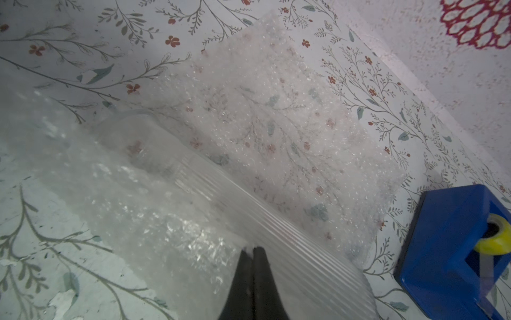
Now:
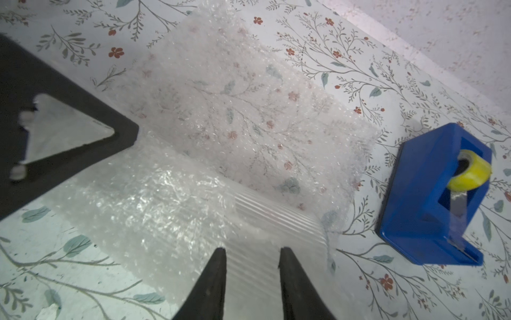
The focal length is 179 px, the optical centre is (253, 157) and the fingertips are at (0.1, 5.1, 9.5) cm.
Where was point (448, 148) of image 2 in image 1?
[478, 208]
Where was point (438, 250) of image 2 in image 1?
[462, 310]
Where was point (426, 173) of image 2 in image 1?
[453, 228]
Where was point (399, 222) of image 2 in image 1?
[420, 272]
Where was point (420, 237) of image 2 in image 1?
[446, 293]
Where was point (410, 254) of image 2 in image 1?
[426, 307]
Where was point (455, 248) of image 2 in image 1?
[483, 312]
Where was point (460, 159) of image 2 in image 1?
[488, 222]
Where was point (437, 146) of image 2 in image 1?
[466, 204]
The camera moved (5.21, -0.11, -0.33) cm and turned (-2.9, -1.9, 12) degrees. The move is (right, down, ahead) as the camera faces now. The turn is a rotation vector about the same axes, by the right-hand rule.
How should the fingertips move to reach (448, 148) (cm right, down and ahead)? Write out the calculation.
Same point in image 1: (478, 208)
Lens distortion: small
With the camera's turn undone = (478, 208) rotated by (2.9, 1.9, -12) degrees = (497, 150)
Disparity in x = 497 - 448 = 49 px
Pixels from centre = 497 - 253 = 244 px
Depth = (focal length · move right - pixels from centre · move ahead) / disparity = (179 · 5.21 - 244 · (-0.33)) / 49 = (932.59 - (-80.52)) / 49 = 1013.11 / 49 = 20.7 cm
Right of the camera ≈ 22.7 cm
Down from the camera ≈ -0.9 cm
From the fingertips = (right, down, depth) - fingertips = (22.7, -0.9, 20.7) - (0.1, 5.1, 9.5) = (22.6, -6.0, 11.2) cm
Is that point where the fingertips would close? no
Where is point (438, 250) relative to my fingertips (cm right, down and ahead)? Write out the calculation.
Same point in image 1: (462, 310)
Lens distortion: small
With the camera's turn undone = (462, 310) rotated by (2.9, 1.9, -12) degrees = (496, 254)
Disparity in x = 496 - 438 = 58 px
Pixels from centre = 496 - 253 = 243 px
Depth = (focal length · move right - pixels from centre · move ahead) / disparity = (179 · 5.21 - 243 · (-0.33)) / 58 = (932.59 - (-80.19)) / 58 = 1012.78 / 58 = 17.5 cm
Right of the camera ≈ 18.2 cm
Down from the camera ≈ 8.5 cm
From the fingertips = (right, down, depth) - fingertips = (18.2, 8.5, 17.5) - (0.1, 5.1, 9.5) = (18.1, 3.4, 8.0) cm
Is that point where the fingertips would close? no
